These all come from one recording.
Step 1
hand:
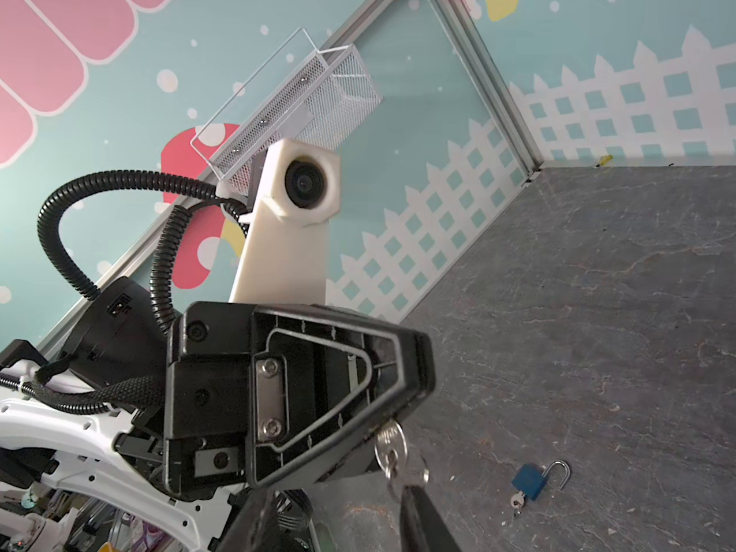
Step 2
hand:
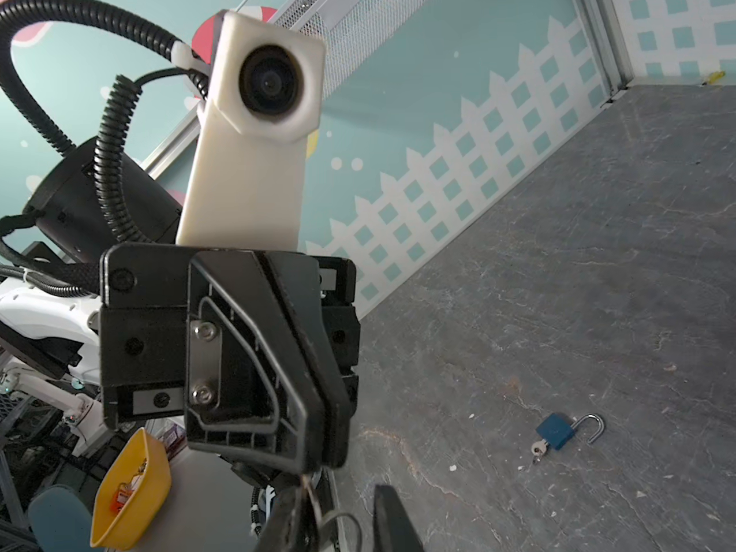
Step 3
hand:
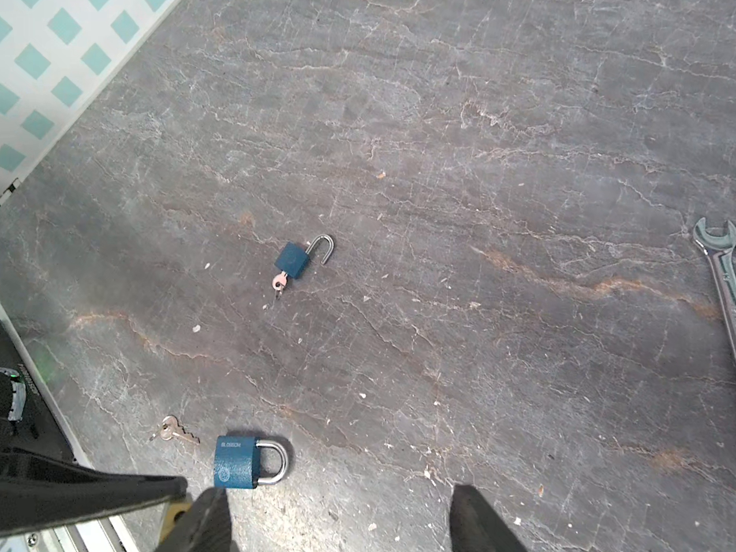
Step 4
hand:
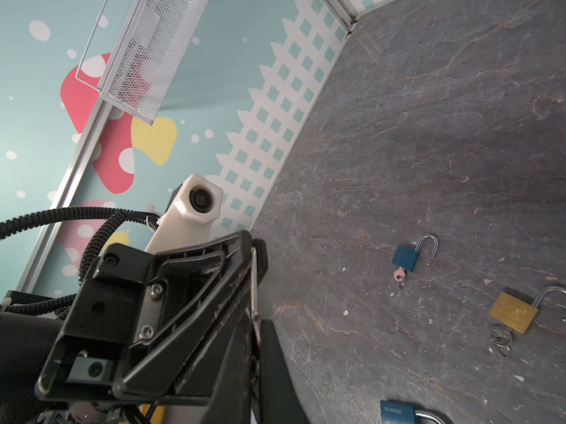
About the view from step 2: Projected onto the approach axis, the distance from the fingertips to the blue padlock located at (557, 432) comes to 21.1 cm.
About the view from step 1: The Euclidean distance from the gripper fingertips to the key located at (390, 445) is 3.4 cm.
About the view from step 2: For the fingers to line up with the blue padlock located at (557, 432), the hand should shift 21.1 cm to the right.
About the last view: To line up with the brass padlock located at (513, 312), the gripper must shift right.
